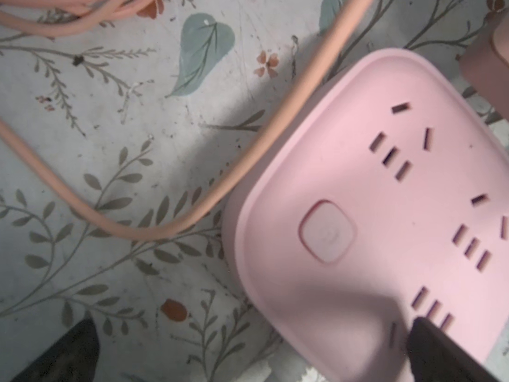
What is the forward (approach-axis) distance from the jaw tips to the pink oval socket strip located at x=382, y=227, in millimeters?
17 millimeters
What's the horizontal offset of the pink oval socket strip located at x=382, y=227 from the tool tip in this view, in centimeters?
4.2 centimeters to the right
